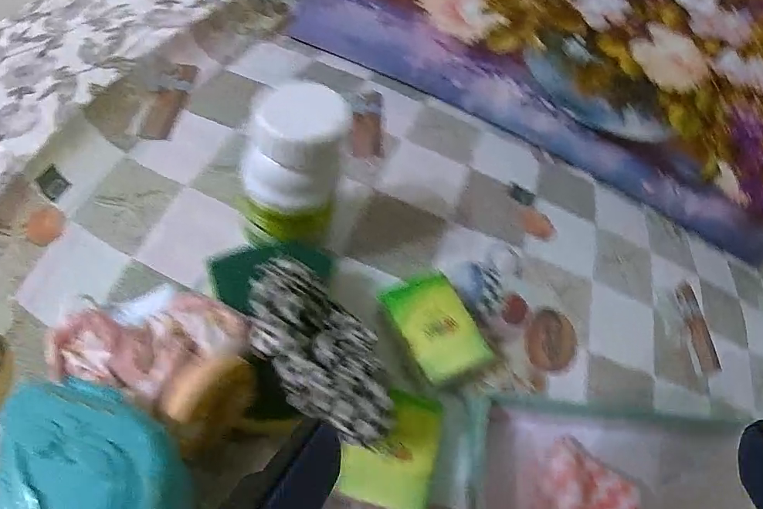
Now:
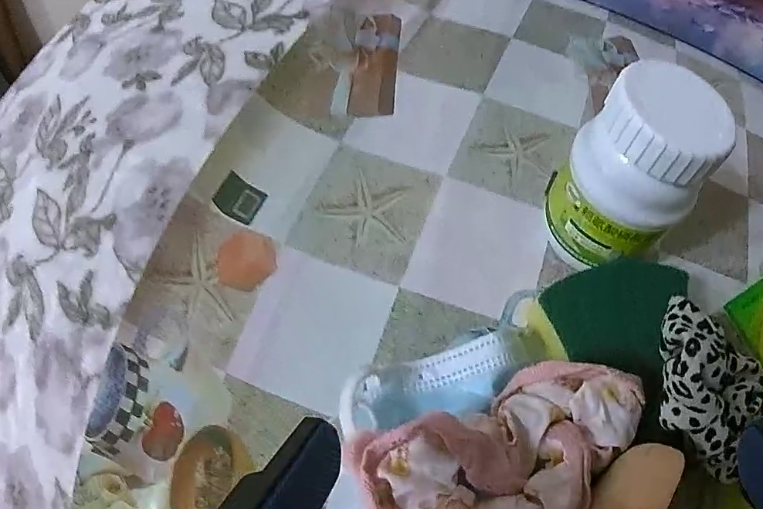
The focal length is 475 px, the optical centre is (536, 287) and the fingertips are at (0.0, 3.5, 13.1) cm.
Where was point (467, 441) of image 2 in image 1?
[110, 329]
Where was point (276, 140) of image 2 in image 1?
[85, 147]
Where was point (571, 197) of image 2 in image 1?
[242, 192]
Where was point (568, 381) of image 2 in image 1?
[195, 311]
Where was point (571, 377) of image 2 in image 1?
[193, 306]
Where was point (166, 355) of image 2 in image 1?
out of view
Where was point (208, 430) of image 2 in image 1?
out of view
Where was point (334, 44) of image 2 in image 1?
[146, 83]
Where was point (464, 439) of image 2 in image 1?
[108, 327]
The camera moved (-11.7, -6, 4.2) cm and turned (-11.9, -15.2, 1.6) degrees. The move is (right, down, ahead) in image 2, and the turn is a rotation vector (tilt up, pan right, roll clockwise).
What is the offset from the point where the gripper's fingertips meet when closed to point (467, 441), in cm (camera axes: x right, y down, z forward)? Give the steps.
Match in image 1: (110, 329)
Lens distortion: too large to triangulate
Depth by eye ~ 14.2 cm
Right of the camera ~ -2.1 cm
Down from the camera ~ 4.8 cm
Offset = (right, down, depth) - fingertips = (-2.1, 4.8, 14.2) - (0.0, 3.5, 13.1) = (-2.1, 1.3, 1.1) cm
Would closing now pinch that exact spot? maybe
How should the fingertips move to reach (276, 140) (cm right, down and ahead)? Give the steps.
Match in image 1: (85, 147)
Lens distortion: too large to triangulate
Depth by eye ~ 21.1 cm
Right of the camera ~ -13.5 cm
Down from the camera ~ -7.6 cm
Offset = (right, down, depth) - fingertips = (-13.5, -7.6, 21.1) - (0.0, 3.5, 13.1) = (-13.5, -11.1, 8.0) cm
Would closing now pinch that exact spot? no
